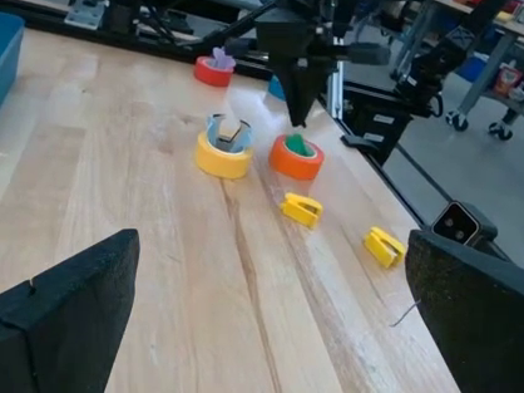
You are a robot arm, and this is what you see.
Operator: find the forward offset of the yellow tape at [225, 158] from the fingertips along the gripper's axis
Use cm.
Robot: 30.0 cm
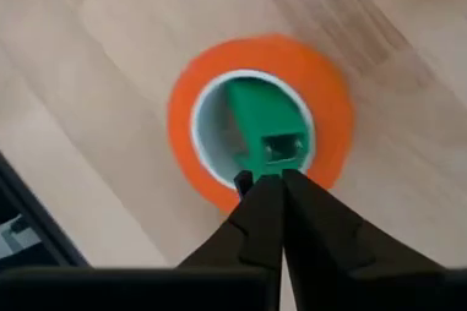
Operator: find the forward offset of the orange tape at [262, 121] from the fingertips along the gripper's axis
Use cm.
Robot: 0.8 cm
